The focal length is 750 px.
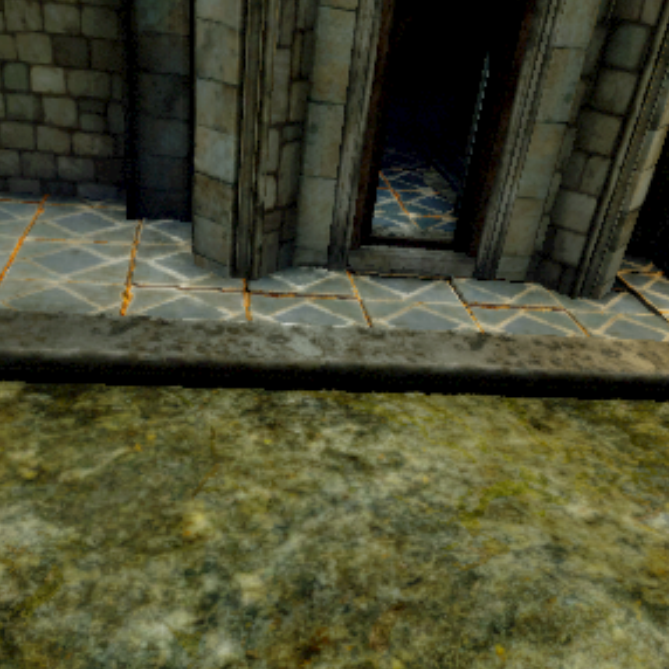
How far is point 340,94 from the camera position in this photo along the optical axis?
7356mm

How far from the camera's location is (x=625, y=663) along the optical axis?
11.0 ft

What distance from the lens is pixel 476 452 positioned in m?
5.33

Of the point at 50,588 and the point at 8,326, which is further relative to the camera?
the point at 8,326

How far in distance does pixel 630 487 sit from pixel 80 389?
406cm

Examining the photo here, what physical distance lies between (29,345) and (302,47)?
3535mm

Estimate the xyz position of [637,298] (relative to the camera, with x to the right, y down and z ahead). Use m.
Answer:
(3.38, -0.34, 8.52)

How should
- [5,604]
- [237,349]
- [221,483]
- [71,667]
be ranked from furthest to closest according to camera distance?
1. [237,349]
2. [221,483]
3. [5,604]
4. [71,667]

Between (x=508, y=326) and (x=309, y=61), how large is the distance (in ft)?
9.92

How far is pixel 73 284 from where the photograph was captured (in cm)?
698

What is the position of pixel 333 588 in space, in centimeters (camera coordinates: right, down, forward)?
(-1, 141, 395)

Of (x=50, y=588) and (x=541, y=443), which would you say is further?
(x=541, y=443)

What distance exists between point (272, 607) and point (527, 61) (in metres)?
5.77

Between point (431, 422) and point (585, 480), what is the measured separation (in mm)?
1270

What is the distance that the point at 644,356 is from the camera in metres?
6.83

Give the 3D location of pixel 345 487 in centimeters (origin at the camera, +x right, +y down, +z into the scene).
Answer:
(7, 101, 475)

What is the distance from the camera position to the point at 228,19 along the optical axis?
261 inches

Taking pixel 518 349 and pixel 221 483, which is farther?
pixel 518 349

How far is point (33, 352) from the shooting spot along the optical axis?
18.4 feet

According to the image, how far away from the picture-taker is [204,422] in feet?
17.9

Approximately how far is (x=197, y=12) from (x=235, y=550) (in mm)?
4694

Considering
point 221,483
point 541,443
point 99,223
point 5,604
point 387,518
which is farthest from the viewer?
point 99,223

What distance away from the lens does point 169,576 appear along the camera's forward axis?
4.03m
